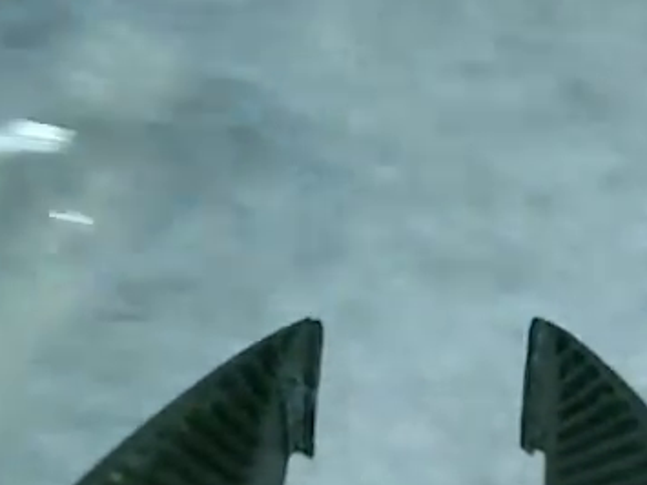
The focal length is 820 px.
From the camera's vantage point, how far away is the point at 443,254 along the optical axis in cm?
17.8

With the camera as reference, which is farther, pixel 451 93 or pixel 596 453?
pixel 451 93

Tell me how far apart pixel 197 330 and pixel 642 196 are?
10.2cm

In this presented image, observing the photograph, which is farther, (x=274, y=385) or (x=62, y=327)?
(x=62, y=327)

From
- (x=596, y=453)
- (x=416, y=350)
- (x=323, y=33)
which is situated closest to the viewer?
(x=596, y=453)

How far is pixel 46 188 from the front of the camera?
7.08 inches

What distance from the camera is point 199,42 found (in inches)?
6.57

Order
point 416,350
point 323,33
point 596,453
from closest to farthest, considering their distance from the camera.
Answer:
1. point 596,453
2. point 323,33
3. point 416,350

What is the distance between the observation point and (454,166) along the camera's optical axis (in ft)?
0.562

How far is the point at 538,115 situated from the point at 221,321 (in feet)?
0.272

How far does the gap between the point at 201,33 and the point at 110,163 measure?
0.111ft

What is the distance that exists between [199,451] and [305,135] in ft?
0.283

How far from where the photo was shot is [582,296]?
0.587ft

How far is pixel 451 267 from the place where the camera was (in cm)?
17.9

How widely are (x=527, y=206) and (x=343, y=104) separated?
0.045 metres

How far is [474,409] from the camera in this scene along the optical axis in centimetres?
18.9

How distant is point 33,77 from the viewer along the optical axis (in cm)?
17.2

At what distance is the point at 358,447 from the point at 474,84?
0.088 meters

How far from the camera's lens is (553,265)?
177 millimetres

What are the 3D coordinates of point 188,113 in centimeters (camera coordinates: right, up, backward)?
(-2.8, 2.7, -17.2)

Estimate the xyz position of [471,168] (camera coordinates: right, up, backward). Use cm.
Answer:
(3.1, 1.6, -17.1)

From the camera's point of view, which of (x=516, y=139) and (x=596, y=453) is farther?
(x=516, y=139)

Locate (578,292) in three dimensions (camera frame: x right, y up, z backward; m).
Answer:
(0.056, -0.011, -0.179)
